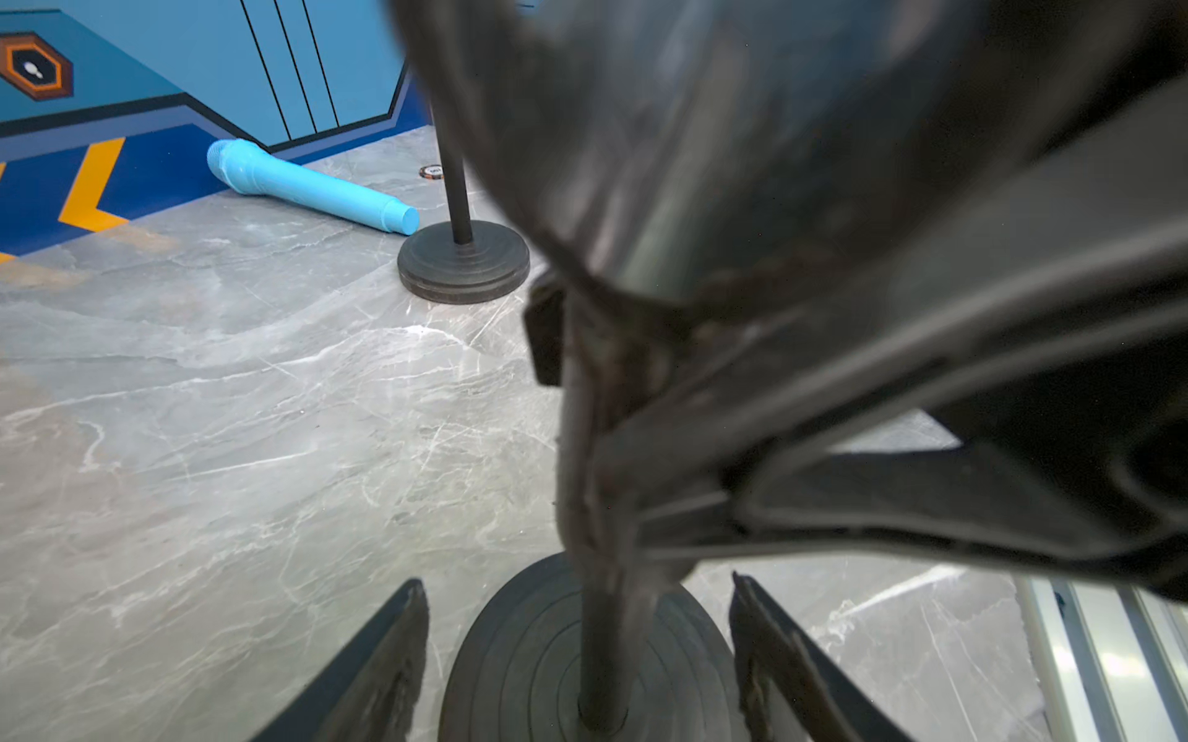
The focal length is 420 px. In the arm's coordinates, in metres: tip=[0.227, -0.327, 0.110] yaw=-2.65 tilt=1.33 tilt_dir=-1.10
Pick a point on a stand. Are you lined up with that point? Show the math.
Stand: pixel (514, 675)
Where the gripper would land if it went straight down: (564, 705)
Gap right in the image ≈ -0.019 m
Gap up in the image ≈ 0.008 m
Image right, in the arm's axes = (cos(yaw), sin(yaw)) = (cos(-2.65), sin(-2.65)) = (-0.882, -0.472)
Image up, in the arm's axes = (-sin(yaw), cos(yaw)) = (0.472, -0.882)
Move = gap right · image right + gap up · image up = -0.019 · (-0.882, -0.472) + 0.008 · (0.472, -0.882) = (0.021, 0.002) m
Goal = tip + move = (0.227, -0.327) + (0.021, 0.002) = (0.248, -0.325) m
Length of the move = √(0.021² + 0.002²) = 0.021 m
Lined up (within 0.02 m)? 0.021 ≥ 0.02, so no
